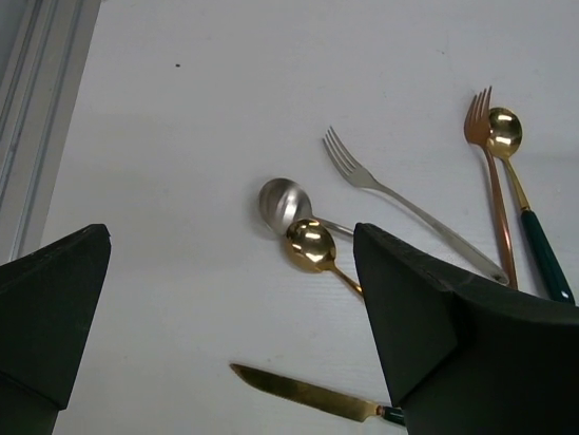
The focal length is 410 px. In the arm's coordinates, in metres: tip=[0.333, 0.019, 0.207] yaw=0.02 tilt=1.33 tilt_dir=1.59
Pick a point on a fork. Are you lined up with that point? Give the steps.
Fork: at (348, 166)
Going straight down, the gripper lands at: (238, 314)
Gap right in the image ~ 0.099 m
Gap up in the image ~ 0.128 m
Image right, in the arm's axes = (cos(yaw), sin(yaw)) = (cos(0.02), sin(0.02)) = (1.000, 0.020)
Image up, in the arm's axes = (-sin(yaw), cos(yaw)) = (-0.020, 1.000)
Move = gap right * image right + gap up * image up = 0.099 * (1.000, 0.020) + 0.128 * (-0.020, 1.000) = (0.096, 0.130) m
Goal = tip + move = (0.333, 0.019) + (0.096, 0.130) = (0.429, 0.149) m
Length of the move = sqrt(0.096**2 + 0.130**2) = 0.162 m
Lined up (within 0.02 m)? 0.162 >= 0.02, so no
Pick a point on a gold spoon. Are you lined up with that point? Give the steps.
Gold spoon: at (308, 244)
Going straight down, the gripper lands at: (238, 314)
Gap right in the image ~ 0.055 m
Gap up in the image ~ 0.050 m
Image right, in the arm's axes = (cos(yaw), sin(yaw)) = (cos(0.02), sin(0.02)) = (1.000, 0.020)
Image up, in the arm's axes = (-sin(yaw), cos(yaw)) = (-0.020, 1.000)
Move = gap right * image right + gap up * image up = 0.055 * (1.000, 0.020) + 0.050 * (-0.020, 1.000) = (0.054, 0.051) m
Goal = tip + move = (0.333, 0.019) + (0.054, 0.051) = (0.387, 0.070) m
Length of the move = sqrt(0.054**2 + 0.051**2) = 0.074 m
Lined up (within 0.02 m)? 0.074 >= 0.02, so no
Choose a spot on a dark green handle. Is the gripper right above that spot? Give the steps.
Dark green handle: at (556, 284)
Going straight down, the gripper lands at: (238, 314)
Gap right in the image ~ 0.251 m
Gap up in the image ~ 0.020 m
Image right, in the arm's axes = (cos(yaw), sin(yaw)) = (cos(0.02), sin(0.02)) = (1.000, 0.020)
Image up, in the arm's axes = (-sin(yaw), cos(yaw)) = (-0.020, 1.000)
Move = gap right * image right + gap up * image up = 0.251 * (1.000, 0.020) + 0.020 * (-0.020, 1.000) = (0.251, 0.025) m
Goal = tip + move = (0.333, 0.019) + (0.251, 0.025) = (0.584, 0.044) m
Length of the move = sqrt(0.251**2 + 0.025**2) = 0.252 m
Lined up (within 0.02 m)? 0.252 >= 0.02, so no
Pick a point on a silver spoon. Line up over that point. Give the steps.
Silver spoon: at (285, 203)
Going straight down, the gripper lands at: (238, 314)
Gap right in the image ~ 0.038 m
Gap up in the image ~ 0.084 m
Image right, in the arm's axes = (cos(yaw), sin(yaw)) = (cos(0.02), sin(0.02)) = (1.000, 0.020)
Image up, in the arm's axes = (-sin(yaw), cos(yaw)) = (-0.020, 1.000)
Move = gap right * image right + gap up * image up = 0.038 * (1.000, 0.020) + 0.084 * (-0.020, 1.000) = (0.036, 0.085) m
Goal = tip + move = (0.333, 0.019) + (0.036, 0.085) = (0.369, 0.104) m
Length of the move = sqrt(0.036**2 + 0.085**2) = 0.092 m
Already lined up (within 0.02 m)? 0.092 >= 0.02, so no
